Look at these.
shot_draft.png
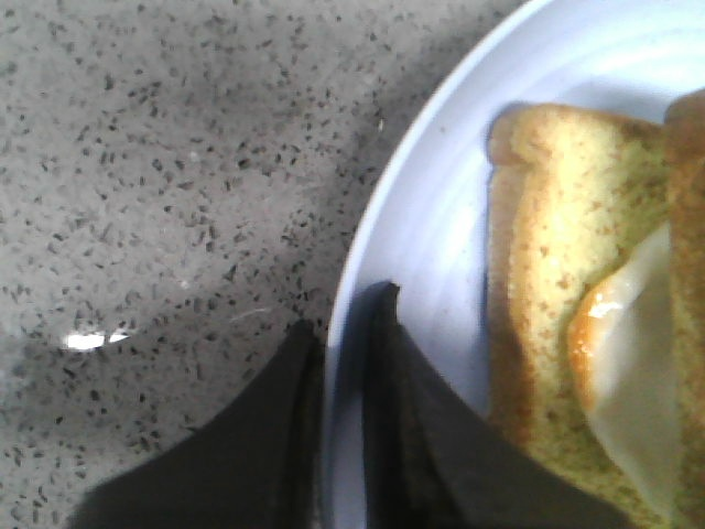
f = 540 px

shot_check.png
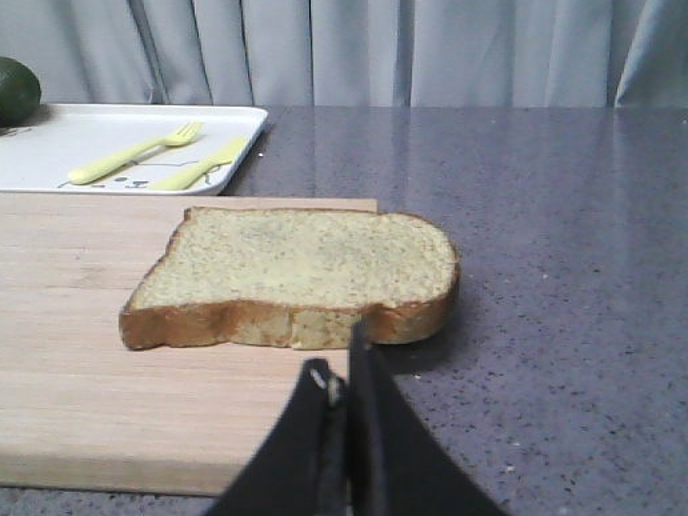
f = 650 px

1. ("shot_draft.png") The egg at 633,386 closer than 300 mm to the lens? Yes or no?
Yes
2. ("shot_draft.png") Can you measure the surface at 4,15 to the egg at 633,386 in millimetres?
Around 163 mm
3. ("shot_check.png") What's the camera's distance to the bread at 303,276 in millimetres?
Around 293 mm
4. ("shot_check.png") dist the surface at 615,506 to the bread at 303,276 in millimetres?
Around 147 mm
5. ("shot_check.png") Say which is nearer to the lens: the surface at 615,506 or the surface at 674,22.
The surface at 615,506
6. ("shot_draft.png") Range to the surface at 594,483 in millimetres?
Around 121 mm
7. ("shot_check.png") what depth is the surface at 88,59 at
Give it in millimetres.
Around 758 mm
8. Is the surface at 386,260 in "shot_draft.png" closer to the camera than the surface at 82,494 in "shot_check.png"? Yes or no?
Yes
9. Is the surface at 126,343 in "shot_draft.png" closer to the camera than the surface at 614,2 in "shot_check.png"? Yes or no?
Yes
